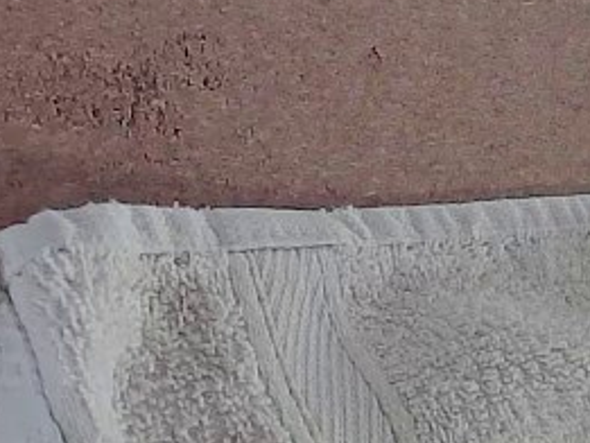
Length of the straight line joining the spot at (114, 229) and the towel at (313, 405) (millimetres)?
~50 mm.
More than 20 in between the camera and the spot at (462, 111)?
No.
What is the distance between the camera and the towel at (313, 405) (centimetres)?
~23.0 cm.
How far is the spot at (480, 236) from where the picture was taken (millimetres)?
~273 mm.
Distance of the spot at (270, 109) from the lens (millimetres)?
~255 mm.
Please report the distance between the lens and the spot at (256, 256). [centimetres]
~23.8 cm.
